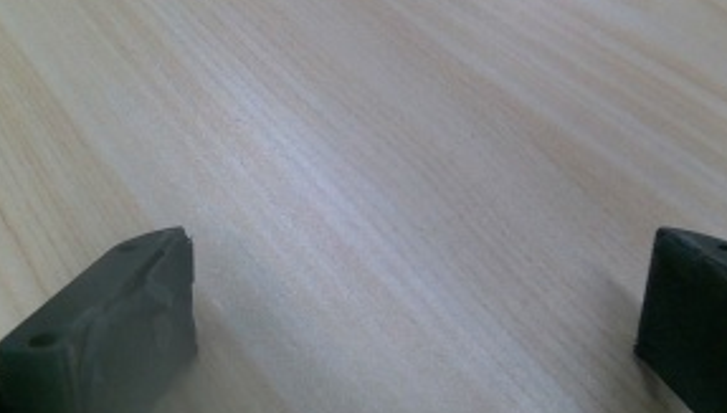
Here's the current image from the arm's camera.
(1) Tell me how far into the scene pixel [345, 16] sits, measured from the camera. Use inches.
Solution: 5.7 inches
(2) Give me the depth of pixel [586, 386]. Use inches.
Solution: 3.9 inches
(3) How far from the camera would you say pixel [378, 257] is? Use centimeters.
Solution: 11.1 centimeters
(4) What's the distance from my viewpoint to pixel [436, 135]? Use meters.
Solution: 0.126 meters
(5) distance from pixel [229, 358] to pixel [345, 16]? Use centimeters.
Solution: 9.2 centimeters
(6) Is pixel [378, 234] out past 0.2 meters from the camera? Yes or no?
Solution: no
